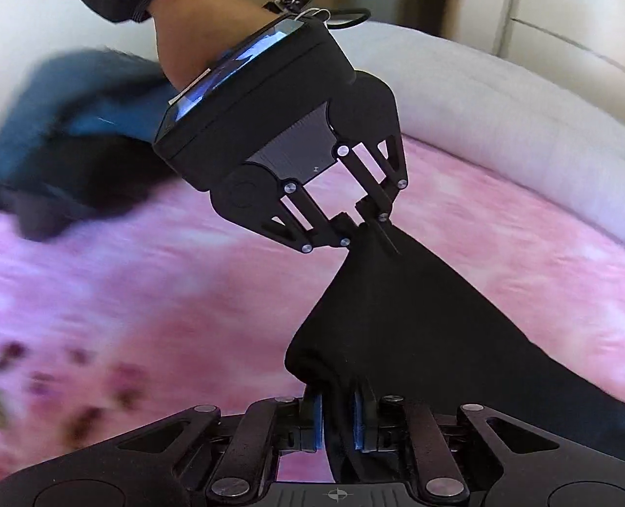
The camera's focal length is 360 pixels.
### Seen from the camera, which is farther off, point (505, 120) or point (119, 423)?
Point (505, 120).

### Give the range difference of point (83, 333) relative to point (251, 444).
Approximately 244 mm.

### I need the actual distance from point (140, 120) to point (505, 120), not the on-screen one.
Approximately 597 mm.

### What depth would a depth sensor at the camera report for point (140, 120)?
Approximately 452 mm.

### Which one is more distant from the lens: point (119, 320) or point (91, 121)?
Point (91, 121).

